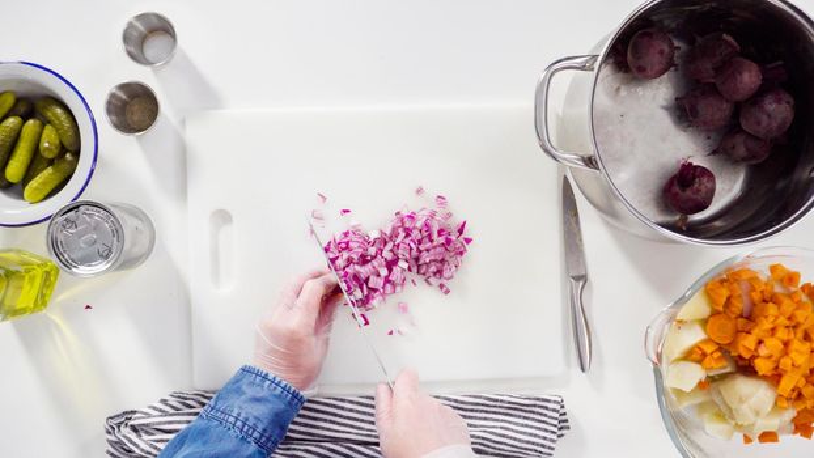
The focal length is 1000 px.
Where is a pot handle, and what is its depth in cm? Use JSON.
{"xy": [543, 110], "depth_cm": 93.6}
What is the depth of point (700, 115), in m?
0.961
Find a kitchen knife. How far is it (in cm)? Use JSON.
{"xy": [576, 272], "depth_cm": 104.5}
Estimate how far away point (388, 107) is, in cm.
104.5
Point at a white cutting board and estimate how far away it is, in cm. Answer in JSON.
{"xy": [377, 183], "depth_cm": 105.2}
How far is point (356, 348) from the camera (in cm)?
105.2
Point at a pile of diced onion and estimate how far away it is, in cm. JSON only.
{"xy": [399, 254], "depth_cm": 102.9}
